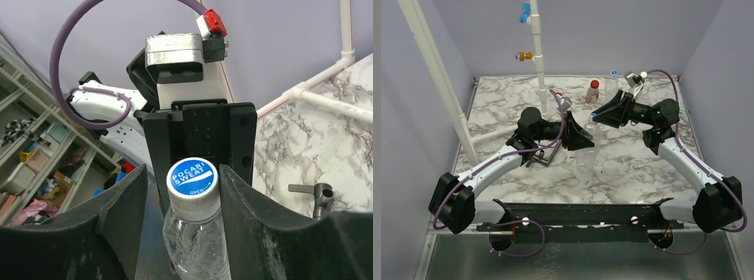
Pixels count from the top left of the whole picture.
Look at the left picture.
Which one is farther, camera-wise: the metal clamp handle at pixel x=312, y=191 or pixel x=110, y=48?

That would be pixel x=110, y=48.

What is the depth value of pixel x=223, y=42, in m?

Looks like 0.178 m.

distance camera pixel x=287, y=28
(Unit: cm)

65.9 cm or so.

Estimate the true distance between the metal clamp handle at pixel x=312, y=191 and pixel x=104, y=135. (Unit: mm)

430 mm

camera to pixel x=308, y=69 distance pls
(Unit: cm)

Its depth is about 72.1 cm.

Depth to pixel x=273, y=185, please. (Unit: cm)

I'd estimate 57.7 cm.

